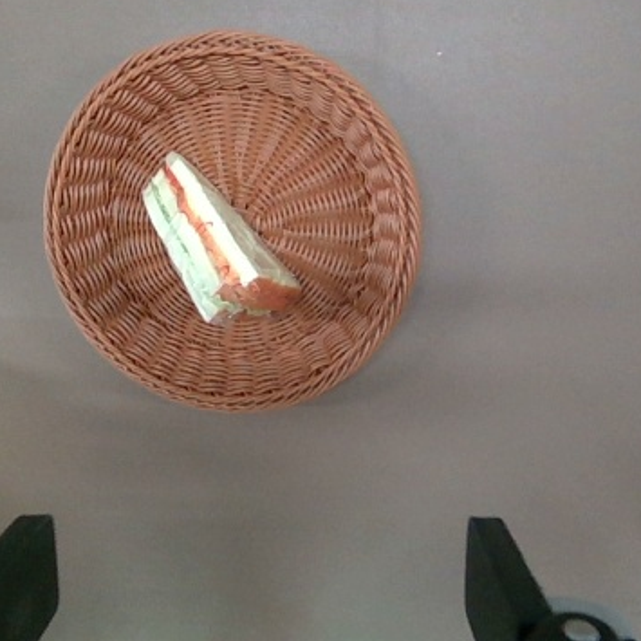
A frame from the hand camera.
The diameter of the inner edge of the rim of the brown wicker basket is 275 millimetres.
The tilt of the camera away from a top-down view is 15°.
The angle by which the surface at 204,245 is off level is 44°.
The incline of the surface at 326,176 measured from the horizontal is 1°.
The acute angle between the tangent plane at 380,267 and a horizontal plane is 56°.
